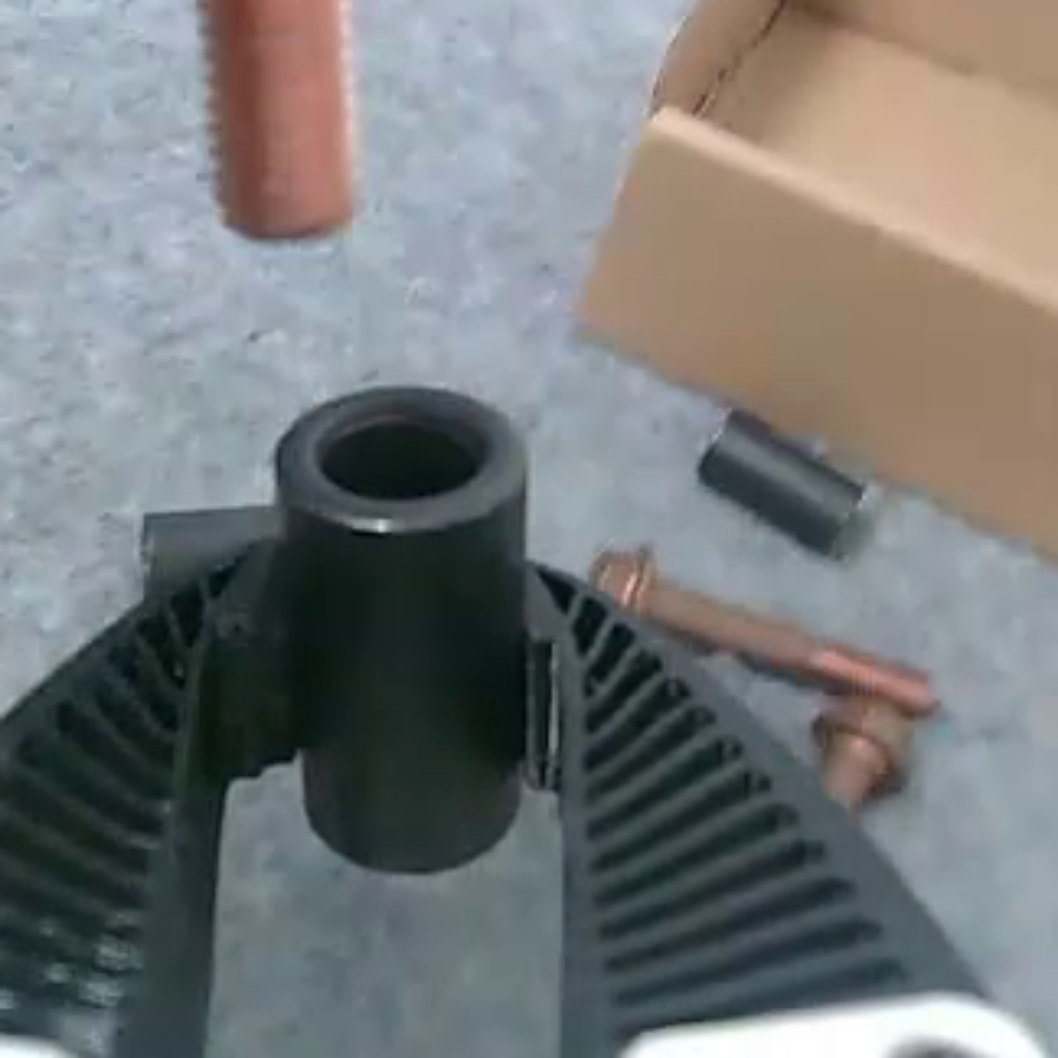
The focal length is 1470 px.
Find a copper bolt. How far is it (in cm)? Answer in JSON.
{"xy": [837, 674], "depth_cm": 30.2}
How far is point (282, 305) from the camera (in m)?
0.349
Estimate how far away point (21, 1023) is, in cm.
7.5
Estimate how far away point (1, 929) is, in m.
0.080
